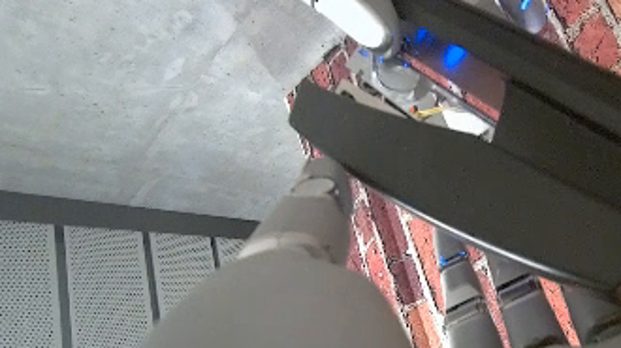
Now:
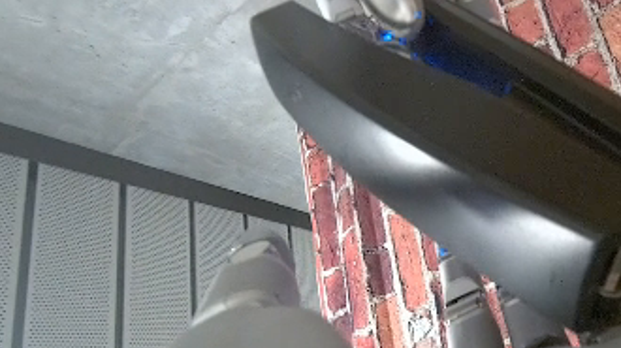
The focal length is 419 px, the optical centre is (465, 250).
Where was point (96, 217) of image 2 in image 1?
[126, 268]
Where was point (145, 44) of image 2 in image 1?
[145, 92]
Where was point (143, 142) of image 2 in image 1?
[158, 187]
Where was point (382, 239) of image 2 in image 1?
[405, 247]
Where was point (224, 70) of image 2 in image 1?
[224, 103]
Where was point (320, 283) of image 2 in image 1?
hidden
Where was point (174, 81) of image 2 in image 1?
[178, 124]
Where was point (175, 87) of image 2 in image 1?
[180, 129]
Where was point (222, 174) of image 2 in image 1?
[238, 205]
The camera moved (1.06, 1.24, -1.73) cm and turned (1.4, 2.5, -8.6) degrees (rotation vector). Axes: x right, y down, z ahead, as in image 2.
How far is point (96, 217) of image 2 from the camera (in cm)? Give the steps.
Match in image 1: (126, 268)
Lens distortion: small
Corrected for the turn = (126, 268) rotated by (-1.4, -2.5, 8.6) degrees = (95, 225)
Disparity in y = 225 - 217 = 8 px, too small to triangulate
Depth ≈ 117.1 cm
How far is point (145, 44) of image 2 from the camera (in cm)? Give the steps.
Match in image 1: (145, 92)
Lens distortion: small, but non-square pixels can throw off triangulation
Depth ≈ 94.9 cm
